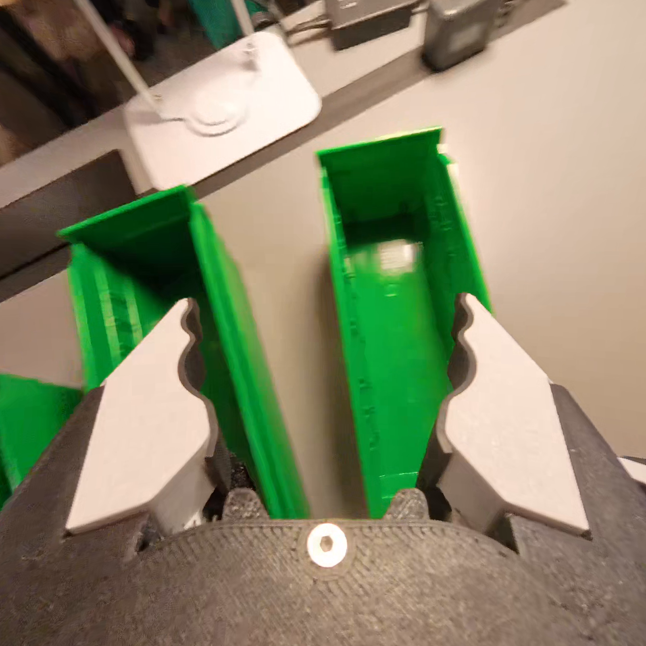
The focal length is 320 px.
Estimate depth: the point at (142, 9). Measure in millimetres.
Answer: Around 1734mm.
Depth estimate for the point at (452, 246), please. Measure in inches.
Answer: Around 10.3in.
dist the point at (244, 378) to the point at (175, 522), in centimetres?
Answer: Around 16.7cm.
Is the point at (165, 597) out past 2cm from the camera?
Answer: Yes.
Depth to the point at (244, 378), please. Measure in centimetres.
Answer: Around 22.9cm.
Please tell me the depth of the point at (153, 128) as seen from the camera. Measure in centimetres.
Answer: Around 42.4cm.
